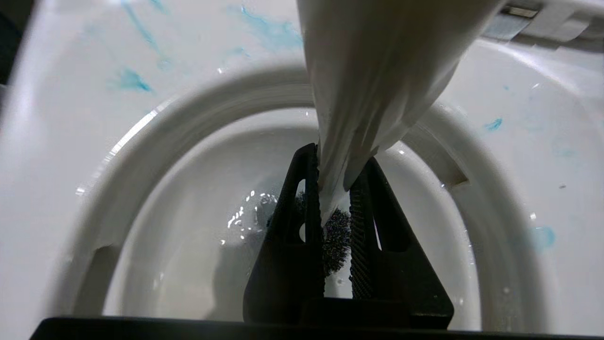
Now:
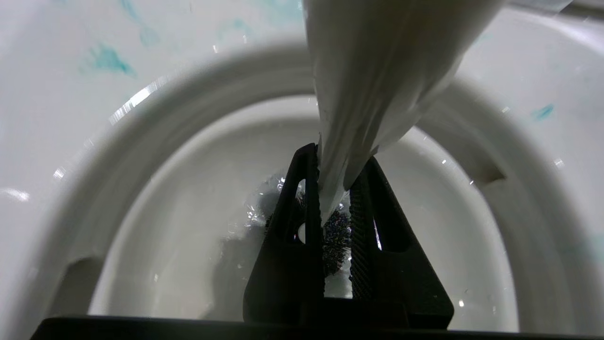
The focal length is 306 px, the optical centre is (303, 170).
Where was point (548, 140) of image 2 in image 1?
[499, 148]
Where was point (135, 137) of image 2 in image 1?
[152, 144]
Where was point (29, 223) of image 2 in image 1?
[68, 215]
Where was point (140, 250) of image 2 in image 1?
[151, 242]
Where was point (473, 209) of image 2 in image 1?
[444, 208]
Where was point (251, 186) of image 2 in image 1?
[248, 187]
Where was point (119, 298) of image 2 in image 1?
[133, 283]
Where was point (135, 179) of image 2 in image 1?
[149, 179]
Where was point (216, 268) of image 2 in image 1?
[216, 261]
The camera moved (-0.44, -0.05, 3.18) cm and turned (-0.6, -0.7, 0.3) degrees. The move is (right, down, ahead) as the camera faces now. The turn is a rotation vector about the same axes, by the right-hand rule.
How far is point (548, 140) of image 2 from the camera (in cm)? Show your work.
In image 1: (499, 148)
Lens distortion: small
Corrected for the turn = (499, 148) rotated by (0.6, 0.7, -0.3) degrees = (504, 144)
Disparity in x = 504 - 548 = -44 px
Pixels from centre = 504 - 303 = 201 px
Depth = (focal length * move right - pixels from centre * move ahead) / disparity = (306 * (-0.44) - 201 * 3.18) / (-44) = (-134.64 - 639.18) / (-44) = -773.82 / (-44) = 17.6 cm
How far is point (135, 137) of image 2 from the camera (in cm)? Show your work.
In image 1: (152, 144)
Lens distortion: small
Corrected for the turn = (152, 144) rotated by (0.6, 0.7, -0.3) degrees = (156, 142)
Disparity in x = 156 - 135 = 21 px
Pixels from centre = 156 - 303 = -147 px
Depth = (focal length * move right - pixels from centre * move ahead) / disparity = (306 * (-0.44) - (-147) * 3.18) / 21 = (-134.64 - (-467.46)) / 21 = 332.82 / 21 = 15.8 cm
